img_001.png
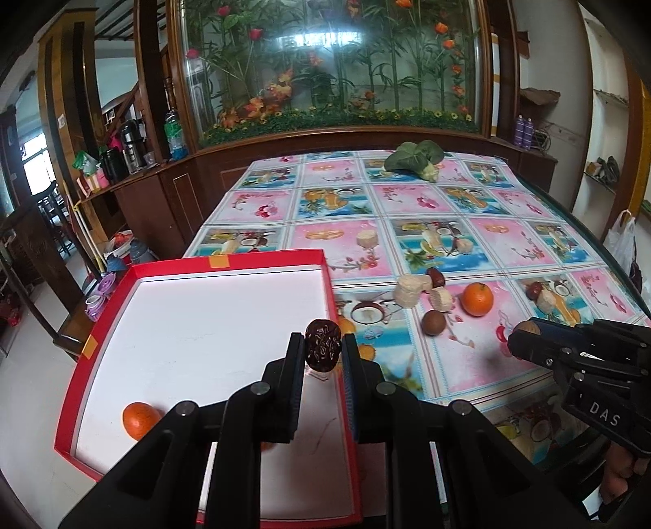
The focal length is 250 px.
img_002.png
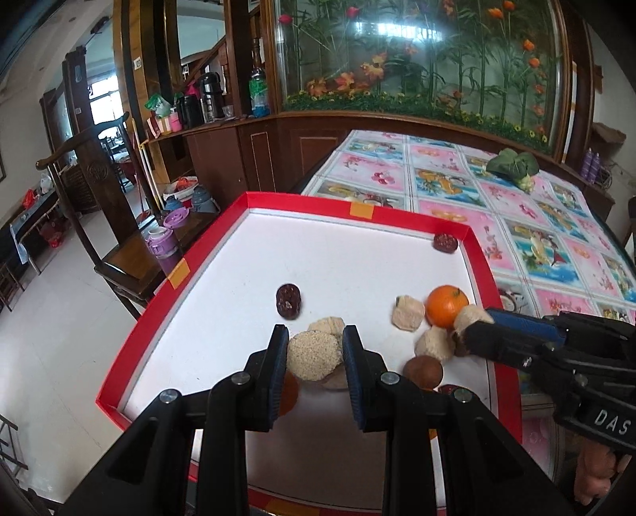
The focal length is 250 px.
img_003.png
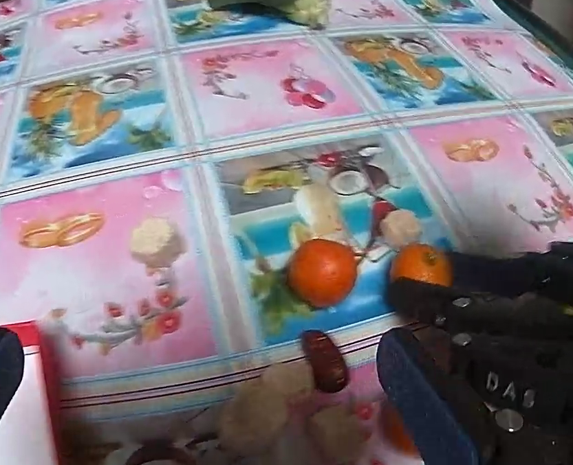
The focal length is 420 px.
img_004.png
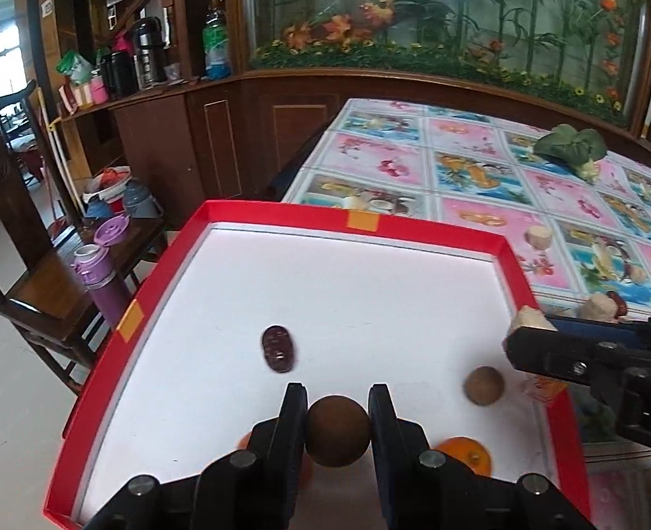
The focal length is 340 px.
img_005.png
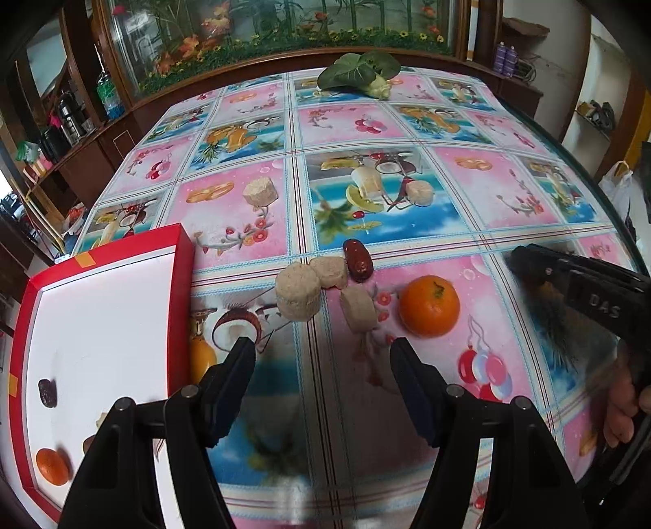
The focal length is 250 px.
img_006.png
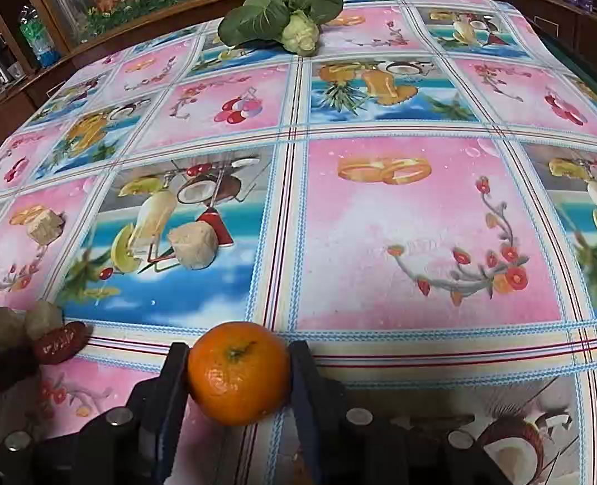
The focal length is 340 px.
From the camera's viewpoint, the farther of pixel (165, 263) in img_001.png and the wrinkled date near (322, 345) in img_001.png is pixel (165, 263) in img_001.png.
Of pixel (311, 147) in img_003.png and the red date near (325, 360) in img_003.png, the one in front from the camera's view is the red date near (325, 360) in img_003.png.
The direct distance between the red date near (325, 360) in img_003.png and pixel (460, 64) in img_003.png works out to 33.4 cm.
